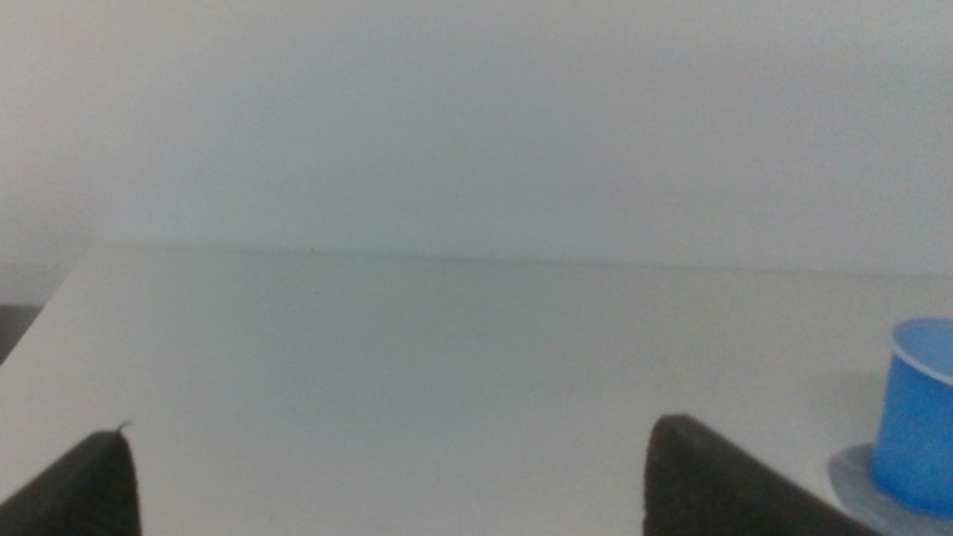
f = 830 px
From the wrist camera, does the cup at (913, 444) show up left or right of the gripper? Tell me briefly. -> With the gripper as reference, the cup at (913, 444) sits to the right.
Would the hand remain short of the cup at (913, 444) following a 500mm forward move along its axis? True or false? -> false
